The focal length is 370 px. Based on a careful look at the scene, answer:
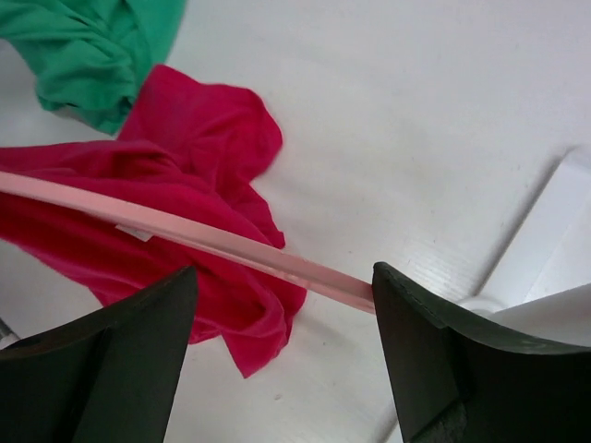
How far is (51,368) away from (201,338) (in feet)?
0.927

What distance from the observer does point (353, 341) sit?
313 millimetres

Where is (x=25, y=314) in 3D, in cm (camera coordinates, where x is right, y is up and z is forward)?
(-28.5, -9.4, 37.7)

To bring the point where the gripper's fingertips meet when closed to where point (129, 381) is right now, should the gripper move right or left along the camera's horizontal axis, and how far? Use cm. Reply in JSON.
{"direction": "left", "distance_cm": 3.6}

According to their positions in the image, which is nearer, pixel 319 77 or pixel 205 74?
pixel 319 77

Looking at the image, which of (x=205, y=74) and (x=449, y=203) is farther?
(x=205, y=74)

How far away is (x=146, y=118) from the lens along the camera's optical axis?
41.2 centimetres

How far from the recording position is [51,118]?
45.4 cm

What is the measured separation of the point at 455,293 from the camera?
310 mm

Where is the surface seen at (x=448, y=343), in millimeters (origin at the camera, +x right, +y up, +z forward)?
(30, -24, 73)

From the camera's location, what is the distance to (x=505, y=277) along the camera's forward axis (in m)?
0.304

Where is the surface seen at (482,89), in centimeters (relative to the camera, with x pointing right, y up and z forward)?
(18.6, 13.6, 36.2)

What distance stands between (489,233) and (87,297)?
394 mm

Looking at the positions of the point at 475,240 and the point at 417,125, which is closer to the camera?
the point at 475,240

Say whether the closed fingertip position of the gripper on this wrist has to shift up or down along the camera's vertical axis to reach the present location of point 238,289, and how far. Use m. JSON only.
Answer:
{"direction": "down", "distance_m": 0.035}

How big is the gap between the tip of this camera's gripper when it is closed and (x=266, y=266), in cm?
1.5

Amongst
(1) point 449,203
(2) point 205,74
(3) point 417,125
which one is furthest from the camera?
(2) point 205,74

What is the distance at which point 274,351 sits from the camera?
0.306 m

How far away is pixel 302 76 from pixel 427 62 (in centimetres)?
13.4

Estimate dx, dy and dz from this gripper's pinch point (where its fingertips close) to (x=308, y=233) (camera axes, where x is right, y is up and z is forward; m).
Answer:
(0.016, 0.011, 0.201)

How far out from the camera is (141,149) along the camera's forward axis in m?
0.320

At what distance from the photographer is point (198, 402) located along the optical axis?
1.052 ft

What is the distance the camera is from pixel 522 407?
0.054 meters

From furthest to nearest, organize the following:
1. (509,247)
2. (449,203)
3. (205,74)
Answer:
(205,74) > (449,203) > (509,247)

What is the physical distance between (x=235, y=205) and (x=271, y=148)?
2.75 inches

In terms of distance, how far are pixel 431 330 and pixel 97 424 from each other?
0.245ft

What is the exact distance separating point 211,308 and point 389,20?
363 millimetres
